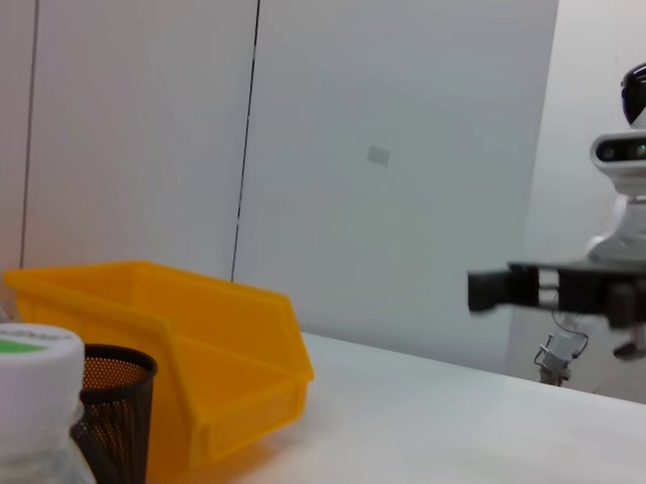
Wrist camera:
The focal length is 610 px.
Now determine: point (x=34, y=61) or point (x=101, y=114), which is farther from the camera?
Answer:
Point (x=101, y=114) is the more distant one.
Along the optical axis, what's the offset from point (x=508, y=39) to point (x=558, y=136) (inches)?
Answer:
Close to 59.9 inches.
please estimate depth for point (x=409, y=186)
Measure in inches.
Answer:
I'd estimate 32.9 inches.
Is point (x=621, y=71) less than 200 inches from the camera?
Answer:
Yes
How far does point (x=422, y=280) lie from the point of view of this shot (inches)?
Answer:
Roughly 33.0 inches.
